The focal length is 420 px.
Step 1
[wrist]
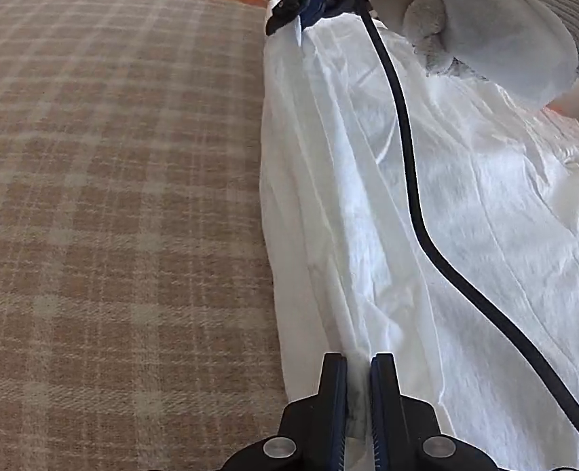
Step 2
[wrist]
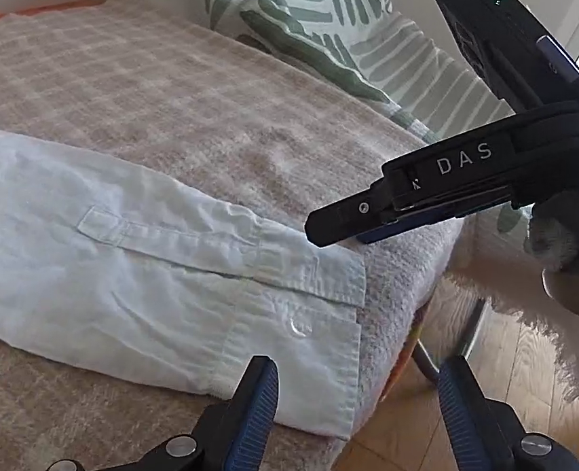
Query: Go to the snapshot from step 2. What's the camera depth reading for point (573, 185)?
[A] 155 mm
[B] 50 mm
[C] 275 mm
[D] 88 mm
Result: A
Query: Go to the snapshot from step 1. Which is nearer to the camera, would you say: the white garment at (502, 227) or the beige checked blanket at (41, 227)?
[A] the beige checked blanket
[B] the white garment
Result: A
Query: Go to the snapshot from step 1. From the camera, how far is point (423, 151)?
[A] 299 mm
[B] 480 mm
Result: A
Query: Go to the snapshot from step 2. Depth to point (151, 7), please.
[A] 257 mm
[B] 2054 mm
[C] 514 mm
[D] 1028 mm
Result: C
